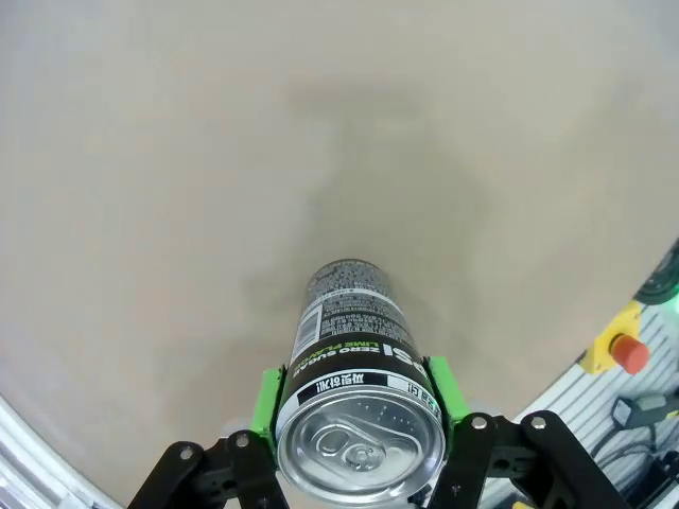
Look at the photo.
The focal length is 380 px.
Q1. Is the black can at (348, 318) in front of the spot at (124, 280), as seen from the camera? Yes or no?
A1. yes

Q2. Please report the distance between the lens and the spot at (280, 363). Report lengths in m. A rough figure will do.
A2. roughly 0.26 m

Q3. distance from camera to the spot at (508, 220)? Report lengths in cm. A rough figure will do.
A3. roughly 24 cm

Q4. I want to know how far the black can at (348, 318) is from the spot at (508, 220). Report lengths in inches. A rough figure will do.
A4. roughly 6 in

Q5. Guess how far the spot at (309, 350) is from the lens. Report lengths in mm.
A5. roughly 133 mm

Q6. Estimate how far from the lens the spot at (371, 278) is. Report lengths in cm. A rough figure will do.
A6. roughly 20 cm

